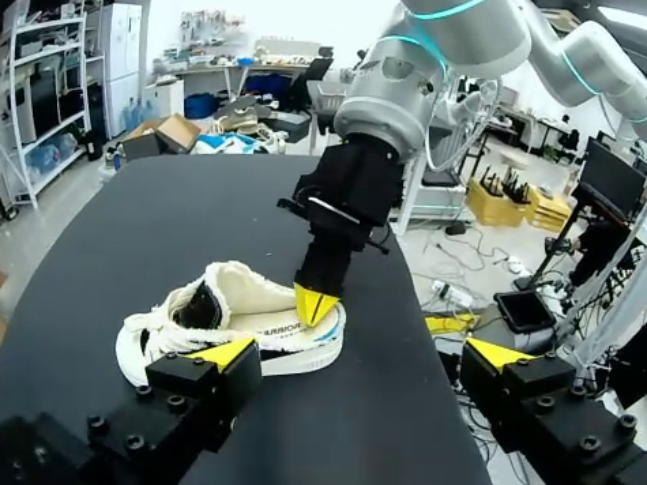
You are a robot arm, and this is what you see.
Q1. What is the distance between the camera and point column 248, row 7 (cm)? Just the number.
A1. 324.2

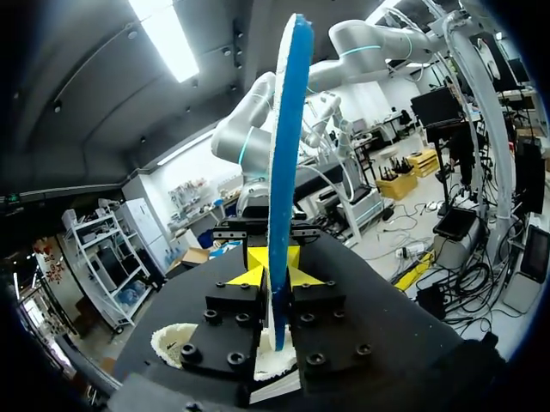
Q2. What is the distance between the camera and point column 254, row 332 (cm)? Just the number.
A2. 6.1

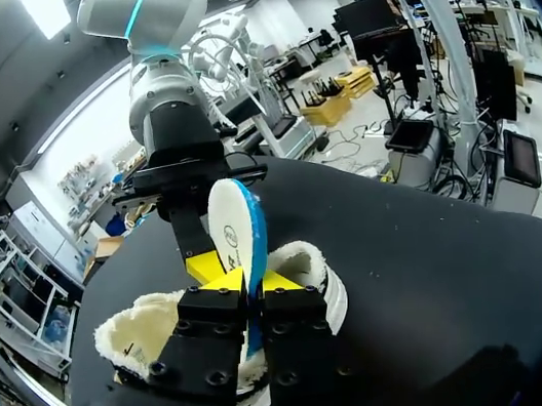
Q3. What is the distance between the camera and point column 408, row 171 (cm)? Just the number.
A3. 85.2

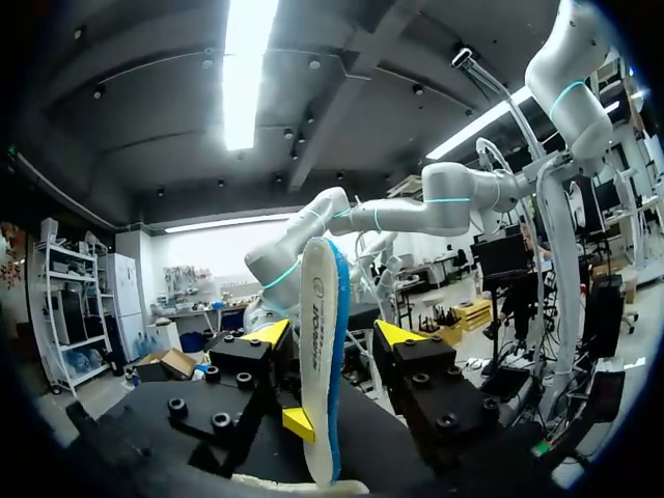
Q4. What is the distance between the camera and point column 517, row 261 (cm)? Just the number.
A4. 100.1

